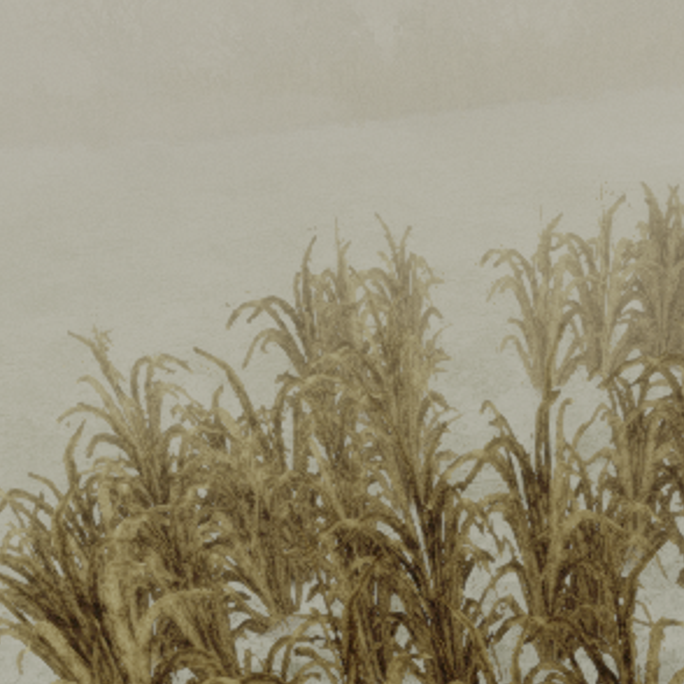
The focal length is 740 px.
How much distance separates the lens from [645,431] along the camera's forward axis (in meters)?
4.31

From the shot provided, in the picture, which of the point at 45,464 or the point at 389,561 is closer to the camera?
the point at 389,561

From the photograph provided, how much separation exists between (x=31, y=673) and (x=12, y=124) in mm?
28559

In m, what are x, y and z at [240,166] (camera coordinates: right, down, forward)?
(-2.47, -4.41, 21.19)

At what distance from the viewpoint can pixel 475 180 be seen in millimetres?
16287

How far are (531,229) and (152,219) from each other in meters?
8.40

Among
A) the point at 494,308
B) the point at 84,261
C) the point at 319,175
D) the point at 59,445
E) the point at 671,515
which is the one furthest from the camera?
the point at 319,175

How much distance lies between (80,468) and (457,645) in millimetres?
5086

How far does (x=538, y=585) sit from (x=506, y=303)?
6455 mm

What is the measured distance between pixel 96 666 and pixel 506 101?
80.3 ft

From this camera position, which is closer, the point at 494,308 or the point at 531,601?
the point at 531,601

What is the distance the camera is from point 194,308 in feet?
38.1

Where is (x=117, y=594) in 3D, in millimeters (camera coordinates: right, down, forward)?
(-920, 1063, 3123)

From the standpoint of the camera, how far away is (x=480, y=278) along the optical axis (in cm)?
1083

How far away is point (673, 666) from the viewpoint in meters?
3.92

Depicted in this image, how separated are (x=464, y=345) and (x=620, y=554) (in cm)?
525

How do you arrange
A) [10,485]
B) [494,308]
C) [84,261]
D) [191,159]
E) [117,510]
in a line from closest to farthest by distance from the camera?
[117,510] < [10,485] < [494,308] < [84,261] < [191,159]

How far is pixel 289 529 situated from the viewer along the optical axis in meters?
4.63

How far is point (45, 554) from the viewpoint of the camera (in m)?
3.94

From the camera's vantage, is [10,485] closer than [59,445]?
Yes

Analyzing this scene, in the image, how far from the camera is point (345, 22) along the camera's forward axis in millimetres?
31777

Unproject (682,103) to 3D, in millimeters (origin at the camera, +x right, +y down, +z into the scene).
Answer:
(9491, -6476, 20772)

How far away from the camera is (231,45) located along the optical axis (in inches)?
1247
